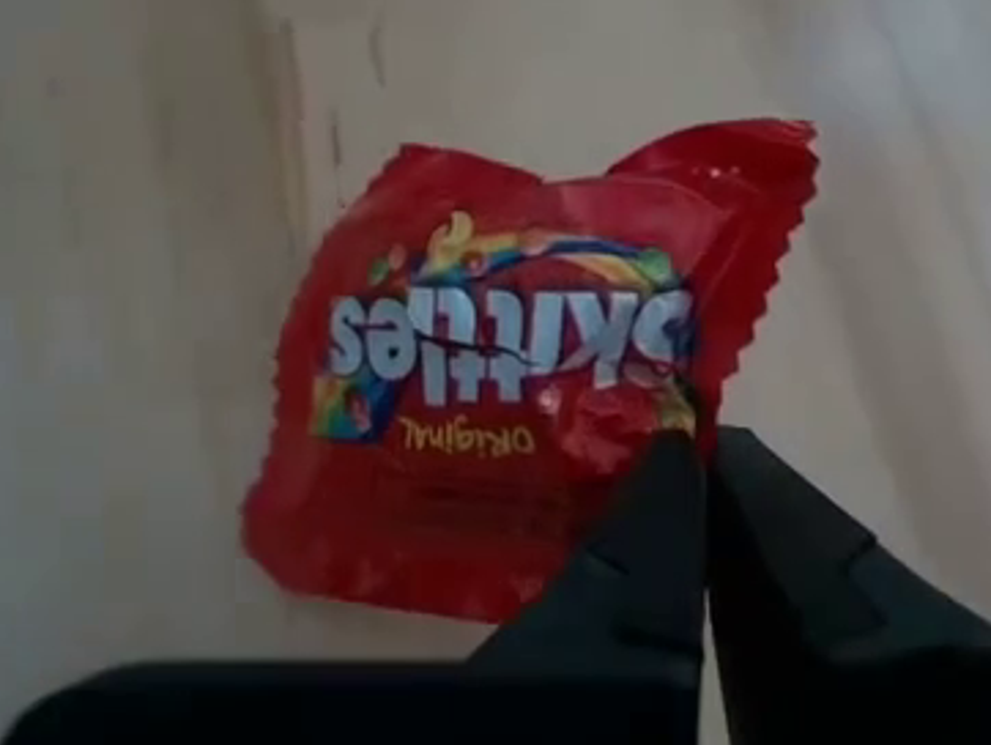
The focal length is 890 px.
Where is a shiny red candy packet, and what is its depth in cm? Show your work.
Pixel: (521, 302)
Edge pixels: (312, 262), (714, 422)
Span in the image = sqrt((714 - 312)^2 + (422 - 262)^2) = 433 px
Actual span: about 5.4 cm
Depth = focal length * actual span / span in the image = 890 * 5.4 / 433 = 11.1 cm
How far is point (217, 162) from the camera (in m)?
0.154
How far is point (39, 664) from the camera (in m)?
0.117
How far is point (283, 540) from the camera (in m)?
0.110
